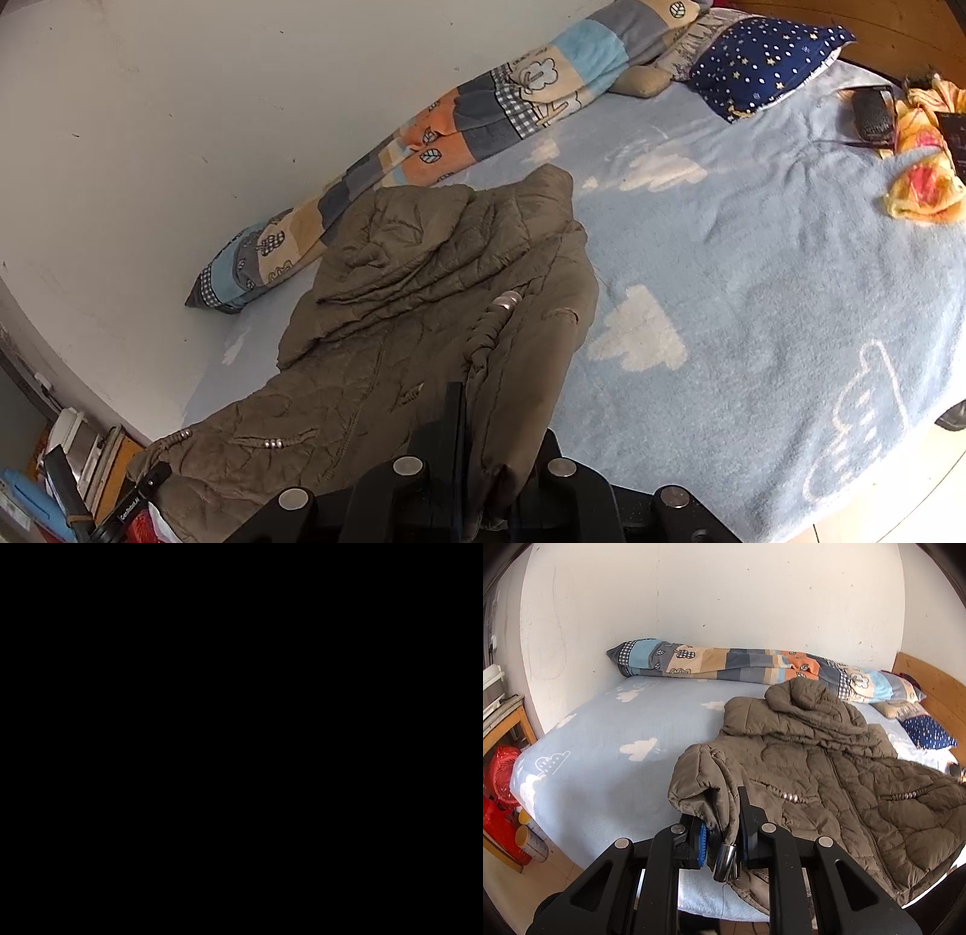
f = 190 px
**Question:** I'd like the distance from the camera to the rolled patchwork quilt seen at (740, 663). No need to be exact. Tell me briefly.
**Answer:** About 82 cm.

**Question:** In this picture, how far from the camera is the large olive-brown quilted jacket seen at (829, 772)? No need to be exact. Tell me briefly.
**Answer:** It's about 33 cm away.

**Question:** Tell me the distance from the viewpoint to the spot at pixel (800, 683). No need to be exact. Tell me briefly.
**Answer:** Depth: 48 cm.

**Question:** The spot at pixel (584, 852): more than 12 cm from the lens or not? (Y/N)
**Answer:** Y

**Question:** Between the spot at pixel (855, 819) and the spot at pixel (640, 663), how much farther out is the latter? No need to be exact. Tell me briefly.
**Answer:** That's about 57 cm.

**Question:** If I'm looking through this camera, how far away is the spot at pixel (608, 669)? No need to be exact. Tell me briefly.
**Answer:** Its depth is about 79 cm.

